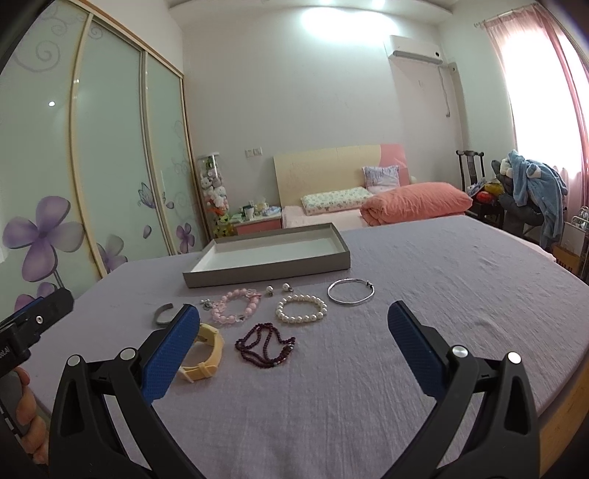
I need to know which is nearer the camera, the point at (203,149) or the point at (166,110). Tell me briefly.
The point at (166,110).
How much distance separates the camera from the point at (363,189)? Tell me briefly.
About 2.18 m.
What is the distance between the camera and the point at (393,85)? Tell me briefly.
Close to 2.03 m.
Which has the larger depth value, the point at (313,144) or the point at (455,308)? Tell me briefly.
The point at (313,144), it's more distant.
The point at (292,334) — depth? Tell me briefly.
0.26 m from the camera.
